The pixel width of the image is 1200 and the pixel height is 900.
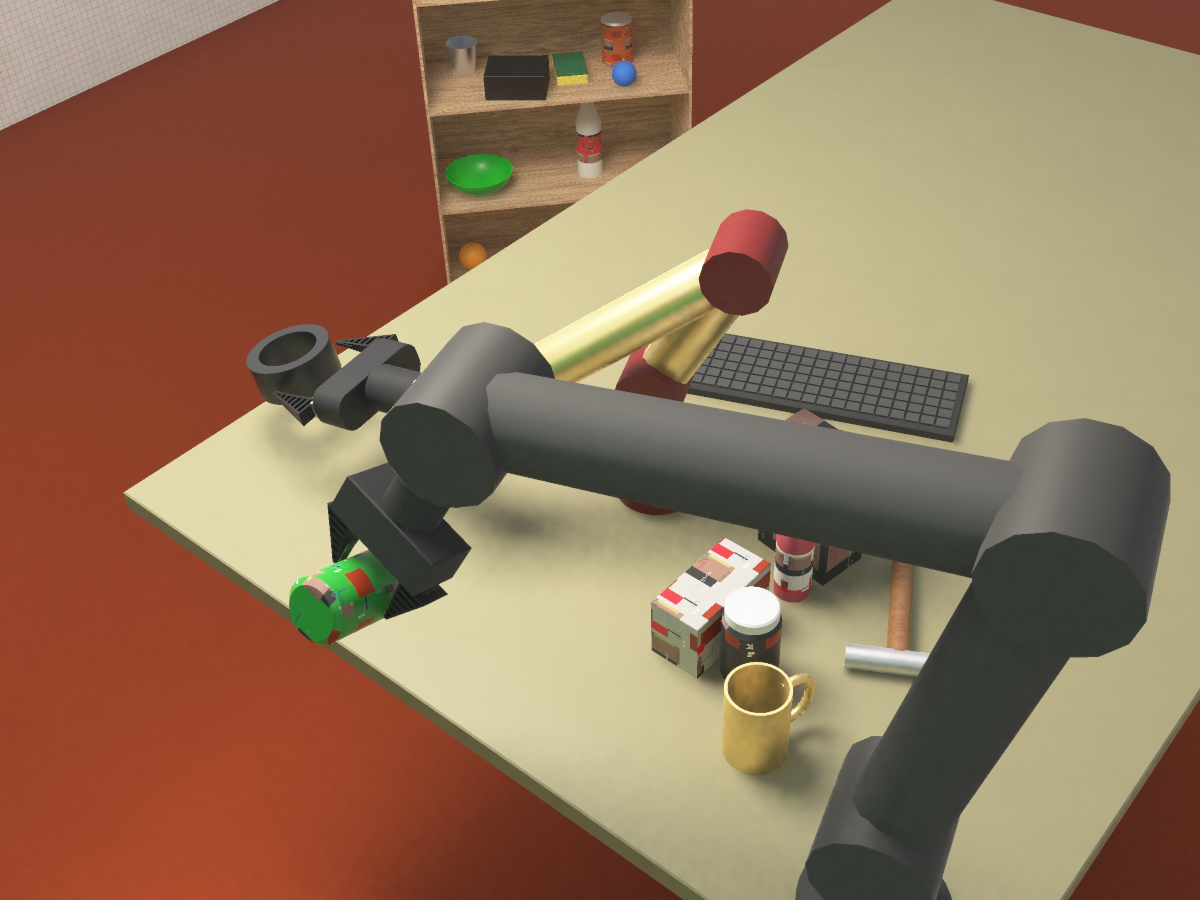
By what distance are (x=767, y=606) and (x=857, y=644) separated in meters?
0.130

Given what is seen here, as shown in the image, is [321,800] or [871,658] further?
[321,800]

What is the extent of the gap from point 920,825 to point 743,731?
11.36 inches

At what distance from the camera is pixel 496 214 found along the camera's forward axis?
3656 mm

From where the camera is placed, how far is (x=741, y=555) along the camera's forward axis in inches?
60.46

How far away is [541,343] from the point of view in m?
1.555

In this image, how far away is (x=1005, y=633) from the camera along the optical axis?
91.6cm

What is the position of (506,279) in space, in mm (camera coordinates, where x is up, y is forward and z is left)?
(252, 2094, 138)

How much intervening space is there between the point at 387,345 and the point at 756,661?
1.981 ft

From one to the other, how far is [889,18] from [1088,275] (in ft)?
2.964

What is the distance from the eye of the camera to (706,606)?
1.481 meters

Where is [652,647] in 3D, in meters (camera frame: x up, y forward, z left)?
(-0.214, 1.534, -0.057)

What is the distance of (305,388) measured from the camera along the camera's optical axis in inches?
69.06

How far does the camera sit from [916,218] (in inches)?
85.92

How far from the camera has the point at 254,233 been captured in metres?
3.796

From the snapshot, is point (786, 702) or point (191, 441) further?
point (191, 441)

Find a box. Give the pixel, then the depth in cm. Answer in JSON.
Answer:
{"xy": [702, 605], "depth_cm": 148.2}

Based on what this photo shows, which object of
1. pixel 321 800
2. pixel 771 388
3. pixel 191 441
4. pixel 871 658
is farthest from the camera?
pixel 191 441
